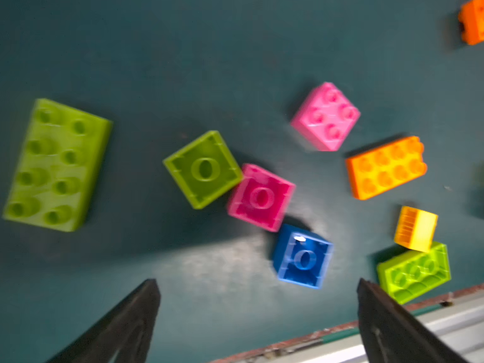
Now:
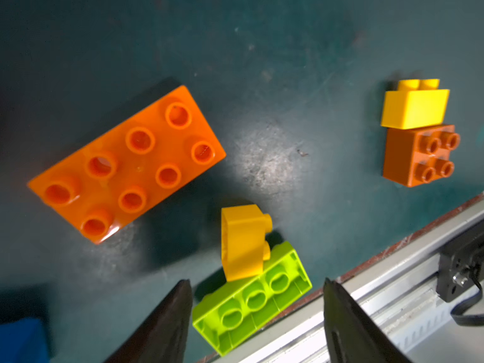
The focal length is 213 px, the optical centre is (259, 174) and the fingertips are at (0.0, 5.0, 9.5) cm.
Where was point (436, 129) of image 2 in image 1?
out of view
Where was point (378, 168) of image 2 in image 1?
[483, 214]
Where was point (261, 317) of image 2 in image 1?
[416, 289]
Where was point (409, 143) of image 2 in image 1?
out of view
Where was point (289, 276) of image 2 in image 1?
[435, 265]
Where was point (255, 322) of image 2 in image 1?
[412, 291]
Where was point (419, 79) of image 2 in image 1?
out of view
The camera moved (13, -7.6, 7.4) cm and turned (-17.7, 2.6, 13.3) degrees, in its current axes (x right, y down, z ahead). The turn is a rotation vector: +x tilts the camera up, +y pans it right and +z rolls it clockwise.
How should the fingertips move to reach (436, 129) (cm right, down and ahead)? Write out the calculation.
Match in image 1: out of view, so can't triangulate
Depth ≈ 12.1 cm
Right of the camera ≈ 10.1 cm
Down from the camera ≈ -2.4 cm
From the fingertips = (right, down, depth) - fingertips = (10.1, -2.4, 12.1) - (0.0, 5.0, 9.5) = (10.1, -7.4, 2.6) cm
Between the fingers? no
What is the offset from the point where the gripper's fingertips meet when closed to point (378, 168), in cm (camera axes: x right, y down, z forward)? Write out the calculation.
Match in image 1: (483, 214)
Lens distortion: small
With the camera's turn undone = (483, 214) rotated by (17.7, -2.6, -13.3) degrees = (465, 97)
Shift in x = 465 - 378 = 87 px
Pixels from centre = 465 - 259 = 206 px
Depth = (focal length × move right - pixels from centre × move ahead) / shift = (213 × 13 - 206 × 7.4) / 87 = (2769 - 1524.4) / 87 = 1244.6 / 87 = 14.3 cm
Right of the camera = (x - centre x) × depth / focal length = (378 - 259) × 14.3 / 213 = 8.0 cm
Down from the camera = (y - centre y) × depth / focal length = (168 - 174) × 14.3 / 213 = -0.4 cm
From the fingertips = (right, down, depth) - fingertips = (8.0, -0.4, 14.3) - (0.0, 5.0, 9.5) = (8.0, -5.4, 4.8) cm
Between the fingers? no
